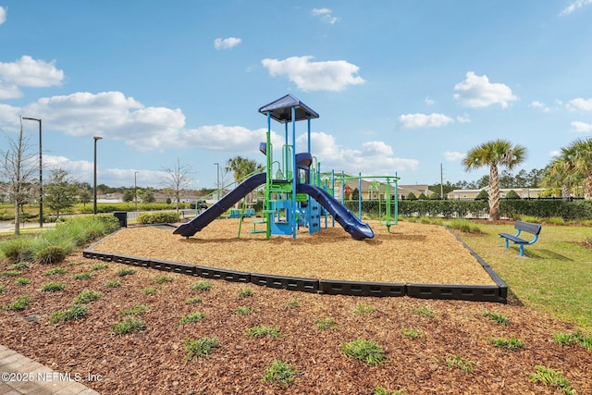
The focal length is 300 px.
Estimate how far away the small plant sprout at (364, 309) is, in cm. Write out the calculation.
Endpoints: (354, 309), (374, 310)
True size ≈ 28.0 cm
Apparent size = √((374 - 354)² + (310 - 309)²) = 20 px
Distance = focal length × true size / apparent size = 300 × 28.0 / 20 = 420.0 cm
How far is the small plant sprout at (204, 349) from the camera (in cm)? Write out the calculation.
Endpoints: (185, 349), (219, 344)
True size ≈ 36.5 cm
Apparent size = √((219 - 185)² + (349 - 344)²) = 34 px
Distance = focal length × true size / apparent size = 300 × 36.5 / 34 = 322.1 cm
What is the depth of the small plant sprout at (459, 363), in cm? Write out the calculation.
Endpoints: (445, 359), (473, 367)
True size ≈ 27.2 cm
Apparent size = √((473 - 445)² + (367 - 359)²) = 29 px
Distance = focal length × true size / apparent size = 300 × 27.2 / 29 = 281.4 cm
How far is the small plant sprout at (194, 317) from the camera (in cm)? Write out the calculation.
Endpoints: (180, 320), (205, 315)
True size ≈ 33.5 cm
Apparent size = √((205 - 180)² + (320 - 315)²) = 25 px
Distance = focal length × true size / apparent size = 300 × 33.5 / 25 = 402.0 cm
